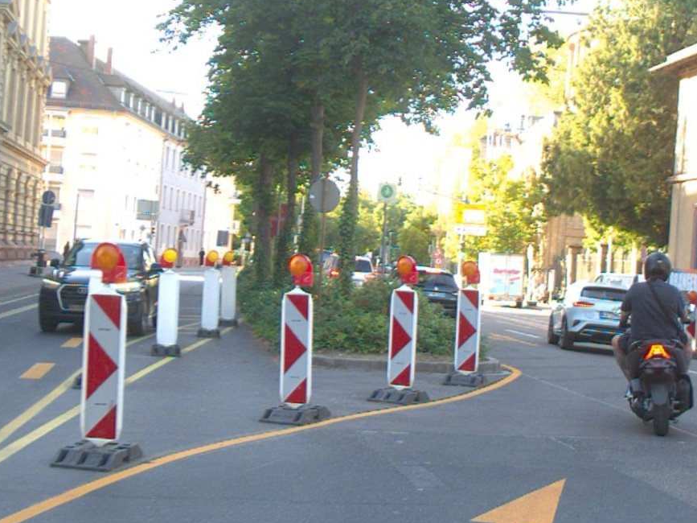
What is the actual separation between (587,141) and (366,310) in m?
38.0

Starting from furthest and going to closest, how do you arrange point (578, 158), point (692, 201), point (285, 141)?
point (578, 158)
point (692, 201)
point (285, 141)

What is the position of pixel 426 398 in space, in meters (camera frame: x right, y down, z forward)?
(0.84, 1.42, 14.21)

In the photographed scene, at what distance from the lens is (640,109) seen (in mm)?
55664

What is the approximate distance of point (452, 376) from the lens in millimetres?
16688

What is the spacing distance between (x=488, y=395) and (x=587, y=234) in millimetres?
56168

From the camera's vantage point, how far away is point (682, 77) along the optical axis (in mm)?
54352

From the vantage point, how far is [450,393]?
1488 centimetres

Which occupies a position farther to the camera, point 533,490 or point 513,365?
point 513,365

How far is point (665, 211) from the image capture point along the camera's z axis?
187 ft

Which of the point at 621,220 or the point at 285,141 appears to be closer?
the point at 285,141

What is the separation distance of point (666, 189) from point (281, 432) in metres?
48.3

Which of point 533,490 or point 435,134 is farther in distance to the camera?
point 435,134

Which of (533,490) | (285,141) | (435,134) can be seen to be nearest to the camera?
(533,490)

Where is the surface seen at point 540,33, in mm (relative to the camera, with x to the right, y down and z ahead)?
(3037, -3450, 20768)

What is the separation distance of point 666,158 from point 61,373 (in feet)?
147

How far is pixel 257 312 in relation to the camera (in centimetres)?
2863

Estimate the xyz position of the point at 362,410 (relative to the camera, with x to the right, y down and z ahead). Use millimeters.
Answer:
(134, 1410, 12900)

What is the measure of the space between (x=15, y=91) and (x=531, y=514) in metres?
57.6

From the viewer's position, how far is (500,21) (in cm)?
2058

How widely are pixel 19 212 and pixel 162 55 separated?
28.5 meters

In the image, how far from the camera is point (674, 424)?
12.3m

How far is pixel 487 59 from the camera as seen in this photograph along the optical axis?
22.7 m
